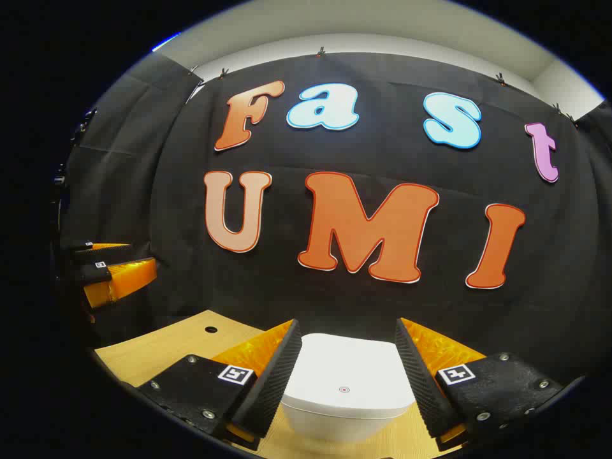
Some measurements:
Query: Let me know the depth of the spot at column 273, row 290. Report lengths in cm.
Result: 62.8 centimetres.
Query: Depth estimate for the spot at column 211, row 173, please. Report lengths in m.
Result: 0.683 metres.
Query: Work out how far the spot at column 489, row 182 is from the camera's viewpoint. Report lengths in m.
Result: 0.356 metres.
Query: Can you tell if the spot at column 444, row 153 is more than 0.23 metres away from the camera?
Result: Yes.
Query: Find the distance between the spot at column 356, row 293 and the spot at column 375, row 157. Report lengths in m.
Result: 0.423 metres.
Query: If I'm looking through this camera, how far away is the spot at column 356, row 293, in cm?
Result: 52.8 centimetres.
